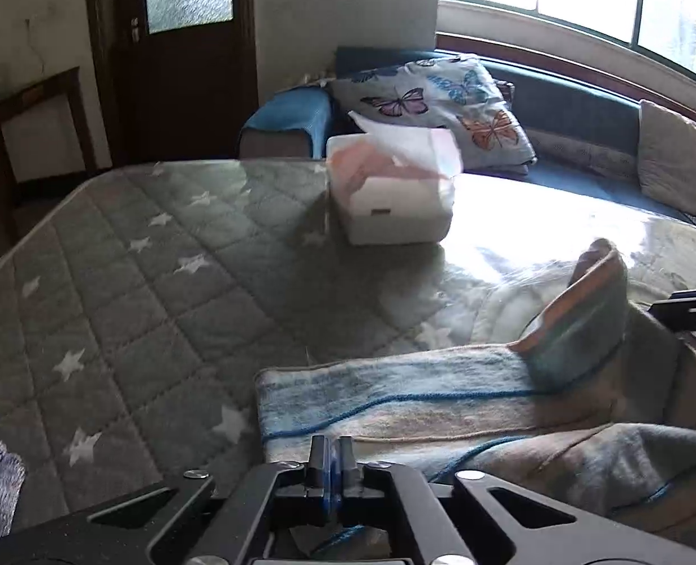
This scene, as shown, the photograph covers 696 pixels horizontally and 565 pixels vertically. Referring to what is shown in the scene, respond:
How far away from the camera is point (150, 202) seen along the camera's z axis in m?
0.414

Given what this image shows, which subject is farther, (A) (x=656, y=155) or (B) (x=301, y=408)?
(A) (x=656, y=155)

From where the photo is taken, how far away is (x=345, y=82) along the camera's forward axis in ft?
4.719

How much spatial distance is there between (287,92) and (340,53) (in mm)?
384

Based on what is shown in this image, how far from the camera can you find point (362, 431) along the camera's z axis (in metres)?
0.191

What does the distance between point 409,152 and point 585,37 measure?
2556mm

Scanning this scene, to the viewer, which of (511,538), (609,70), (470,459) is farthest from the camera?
(609,70)

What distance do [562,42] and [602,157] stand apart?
0.938 meters

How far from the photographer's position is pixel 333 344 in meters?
0.252

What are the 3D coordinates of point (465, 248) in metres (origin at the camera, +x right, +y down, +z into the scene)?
(0.100, -0.030, 0.350)

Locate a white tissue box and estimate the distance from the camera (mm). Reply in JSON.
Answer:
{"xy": [393, 190], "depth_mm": 321}

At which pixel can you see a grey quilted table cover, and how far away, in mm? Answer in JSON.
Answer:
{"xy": [113, 309], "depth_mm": 273}

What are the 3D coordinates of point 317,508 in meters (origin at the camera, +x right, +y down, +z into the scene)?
(-0.007, 0.054, 0.090)

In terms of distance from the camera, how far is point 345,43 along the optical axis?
1.647 meters

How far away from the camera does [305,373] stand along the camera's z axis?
0.740 feet

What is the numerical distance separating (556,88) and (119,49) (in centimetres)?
216.5

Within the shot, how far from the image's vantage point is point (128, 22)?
5.745ft

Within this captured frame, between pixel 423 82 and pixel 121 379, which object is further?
pixel 423 82

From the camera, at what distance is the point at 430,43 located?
1.627 meters
